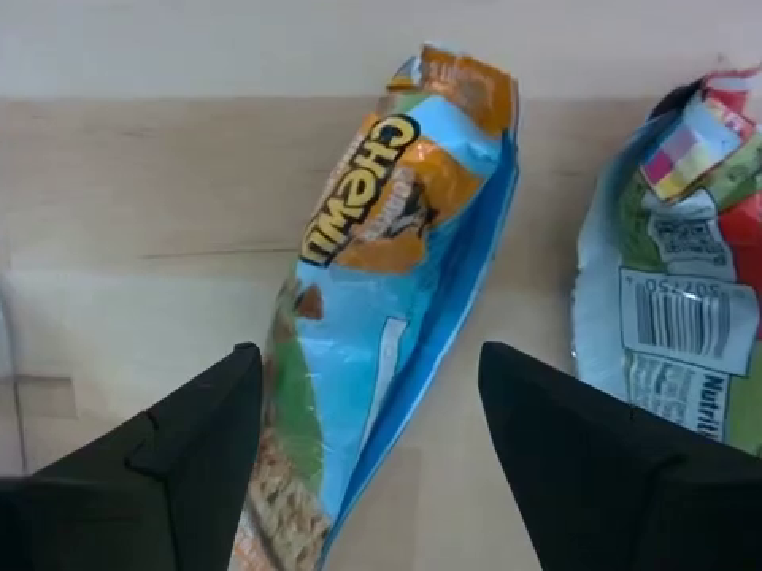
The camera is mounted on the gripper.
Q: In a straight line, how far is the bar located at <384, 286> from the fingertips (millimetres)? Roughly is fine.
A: Roughly 18 mm
